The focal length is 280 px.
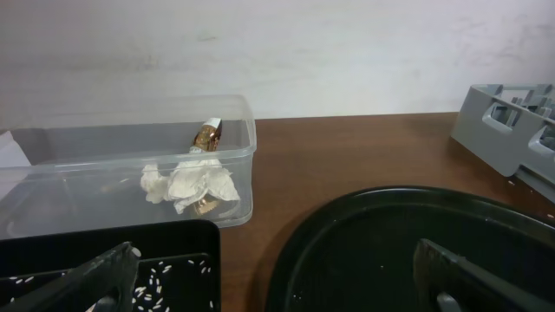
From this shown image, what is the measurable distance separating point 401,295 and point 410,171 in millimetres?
241

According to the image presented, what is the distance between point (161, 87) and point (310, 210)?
400 millimetres

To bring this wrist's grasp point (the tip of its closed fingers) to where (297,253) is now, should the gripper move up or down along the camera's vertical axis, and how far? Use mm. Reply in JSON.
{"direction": "down", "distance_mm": 69}

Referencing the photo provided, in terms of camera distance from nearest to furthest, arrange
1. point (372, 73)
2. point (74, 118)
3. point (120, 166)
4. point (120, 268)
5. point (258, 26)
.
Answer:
point (120, 268) → point (120, 166) → point (74, 118) → point (258, 26) → point (372, 73)

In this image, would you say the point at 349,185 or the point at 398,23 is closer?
the point at 349,185

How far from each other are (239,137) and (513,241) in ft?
1.255

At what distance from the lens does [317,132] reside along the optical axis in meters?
0.574

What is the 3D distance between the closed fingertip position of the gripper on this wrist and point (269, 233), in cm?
24.5

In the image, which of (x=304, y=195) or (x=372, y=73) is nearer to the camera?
(x=304, y=195)

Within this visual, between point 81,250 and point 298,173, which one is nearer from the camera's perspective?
point 81,250

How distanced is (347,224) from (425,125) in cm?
38.9

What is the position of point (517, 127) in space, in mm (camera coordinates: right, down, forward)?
(360, -44, 419)

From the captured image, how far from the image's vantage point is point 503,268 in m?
0.291

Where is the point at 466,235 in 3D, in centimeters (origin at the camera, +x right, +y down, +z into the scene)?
(22.3, 9.3, 33.0)

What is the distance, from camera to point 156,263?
0.290m

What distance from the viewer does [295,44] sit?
1.841ft

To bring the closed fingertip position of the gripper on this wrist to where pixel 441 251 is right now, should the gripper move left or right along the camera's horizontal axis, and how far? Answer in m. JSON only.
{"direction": "right", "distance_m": 0.049}

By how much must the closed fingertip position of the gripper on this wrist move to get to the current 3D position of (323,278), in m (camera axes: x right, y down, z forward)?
(0.046, 0.087, 0.183)

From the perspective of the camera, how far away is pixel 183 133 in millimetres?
464

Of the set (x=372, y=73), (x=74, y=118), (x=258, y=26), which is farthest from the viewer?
(x=372, y=73)

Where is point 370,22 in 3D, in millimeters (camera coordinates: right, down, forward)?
(185, -267, 559)

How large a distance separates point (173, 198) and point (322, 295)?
18.2 centimetres

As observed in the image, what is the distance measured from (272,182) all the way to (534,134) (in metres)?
0.379

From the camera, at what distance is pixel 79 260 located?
28.0cm

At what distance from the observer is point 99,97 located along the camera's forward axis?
0.561 meters

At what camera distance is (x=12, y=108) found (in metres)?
0.549

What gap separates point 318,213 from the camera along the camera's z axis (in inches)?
13.41
